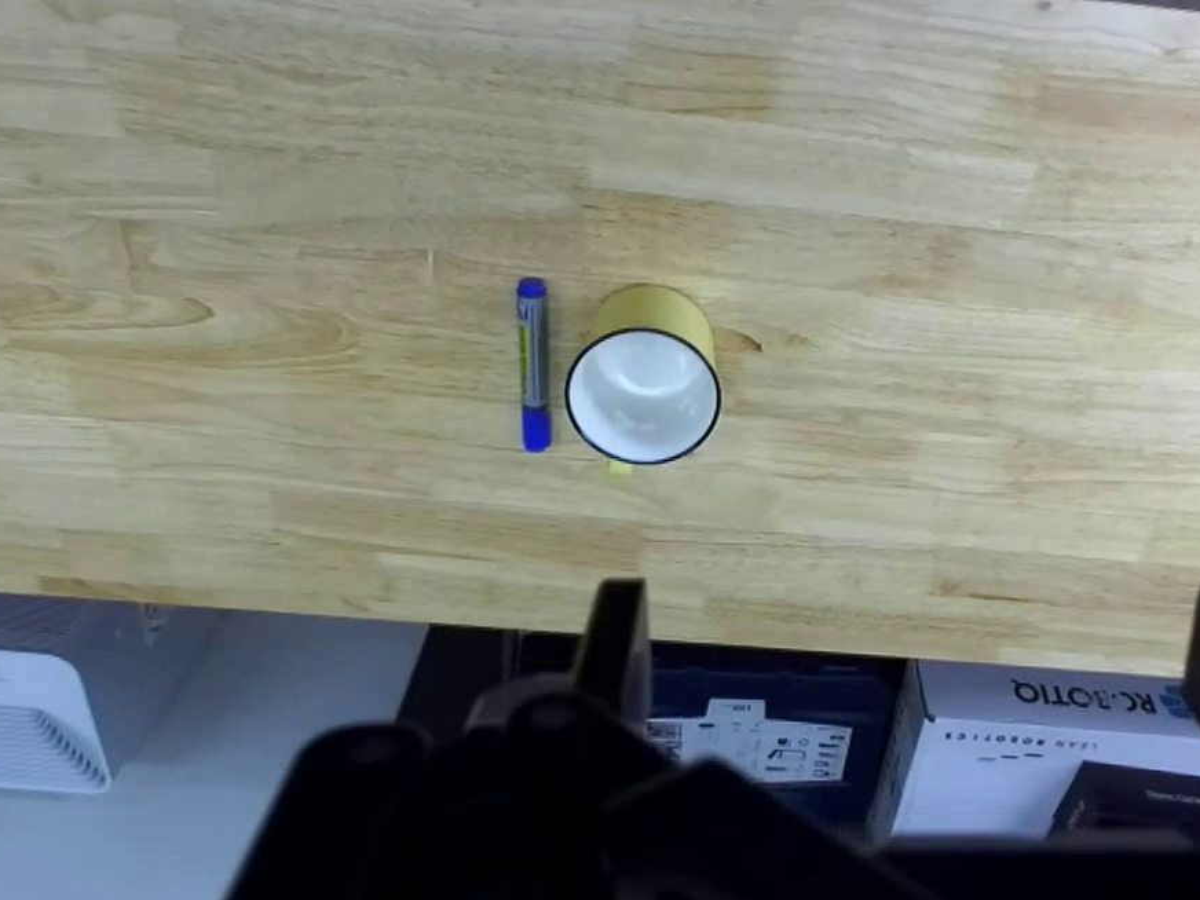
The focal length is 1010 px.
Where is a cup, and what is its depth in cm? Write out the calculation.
Location: (641, 380)
Endpoints: (623, 289), (656, 464)
Apparent span = √((656 − 623)² + (464 − 289)²) = 178 px
Physical span ≈ 11.6 cm
Depth = focal length × physical span ÷ apparent span = 1010 × 11.6 ÷ 178 = 65.8 cm
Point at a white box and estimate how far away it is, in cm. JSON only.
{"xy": [1002, 727], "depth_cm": 112.4}
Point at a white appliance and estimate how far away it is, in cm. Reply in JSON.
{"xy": [11, 686], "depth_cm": 112.0}
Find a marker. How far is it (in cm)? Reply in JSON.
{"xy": [531, 291], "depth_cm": 65.8}
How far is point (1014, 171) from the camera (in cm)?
63.3
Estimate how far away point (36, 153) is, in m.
0.622
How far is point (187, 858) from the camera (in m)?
1.203
